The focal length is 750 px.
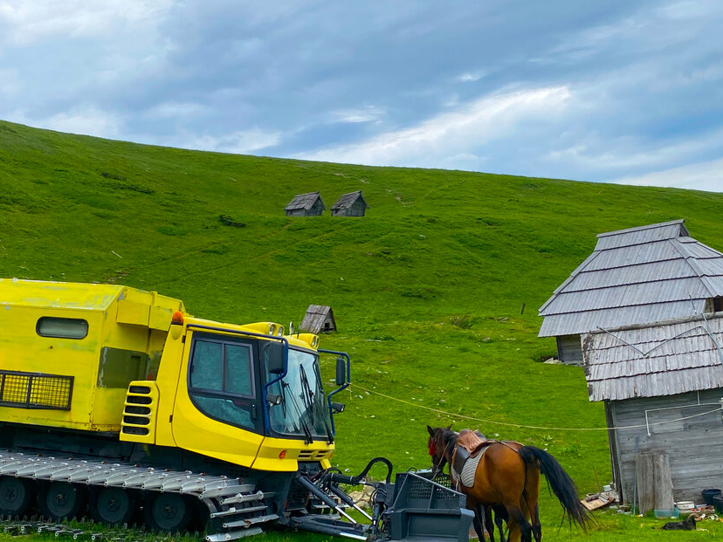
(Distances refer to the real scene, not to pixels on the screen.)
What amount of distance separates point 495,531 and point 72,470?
9149mm

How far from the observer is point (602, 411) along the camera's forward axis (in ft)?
105

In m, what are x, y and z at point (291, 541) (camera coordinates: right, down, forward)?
(-1.23, 4.73, 12.88)

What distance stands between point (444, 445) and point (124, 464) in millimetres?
5921

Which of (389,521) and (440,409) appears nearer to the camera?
(389,521)

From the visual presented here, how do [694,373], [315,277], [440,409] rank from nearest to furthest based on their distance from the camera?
[694,373]
[440,409]
[315,277]

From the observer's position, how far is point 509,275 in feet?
225

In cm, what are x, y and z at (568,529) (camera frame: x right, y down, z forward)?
(464, 578, 1657)

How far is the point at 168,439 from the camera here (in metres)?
13.3

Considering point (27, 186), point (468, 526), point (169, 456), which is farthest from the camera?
point (27, 186)

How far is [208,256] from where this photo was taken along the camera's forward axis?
67749mm

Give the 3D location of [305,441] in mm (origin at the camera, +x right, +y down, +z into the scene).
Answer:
(-1048, 3175, 13855)

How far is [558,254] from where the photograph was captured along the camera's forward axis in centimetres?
7638

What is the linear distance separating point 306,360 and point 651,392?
10809 mm

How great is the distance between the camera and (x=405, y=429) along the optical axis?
27.8m

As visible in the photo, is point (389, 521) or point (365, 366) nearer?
point (389, 521)

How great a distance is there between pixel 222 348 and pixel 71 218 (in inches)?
2486

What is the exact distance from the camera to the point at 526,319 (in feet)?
171

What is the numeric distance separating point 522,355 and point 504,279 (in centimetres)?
2695

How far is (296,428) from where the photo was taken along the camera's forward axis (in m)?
13.9

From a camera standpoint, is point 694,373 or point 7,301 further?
point 694,373

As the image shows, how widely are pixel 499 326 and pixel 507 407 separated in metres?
17.4

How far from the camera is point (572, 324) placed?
109ft
